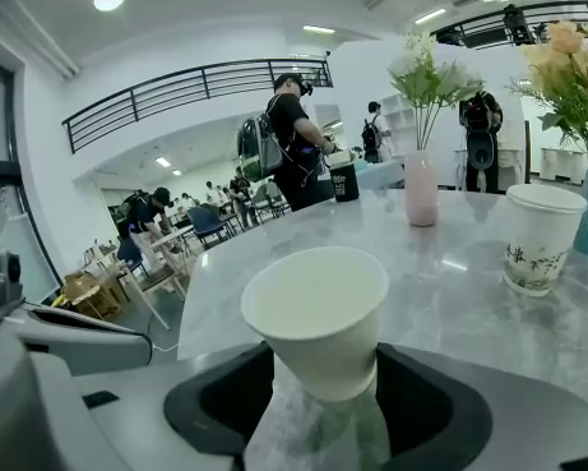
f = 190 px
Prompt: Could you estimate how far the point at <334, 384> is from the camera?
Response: Approximately 9.3 centimeters

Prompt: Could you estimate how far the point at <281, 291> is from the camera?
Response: Approximately 10.1 centimeters

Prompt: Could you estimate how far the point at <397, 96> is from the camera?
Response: Approximately 278.3 centimeters

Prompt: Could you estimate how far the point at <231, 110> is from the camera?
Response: Approximately 355.1 centimeters

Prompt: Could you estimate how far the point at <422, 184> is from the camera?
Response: Approximately 26.2 centimeters

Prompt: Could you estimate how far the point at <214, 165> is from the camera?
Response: Approximately 478.3 centimeters

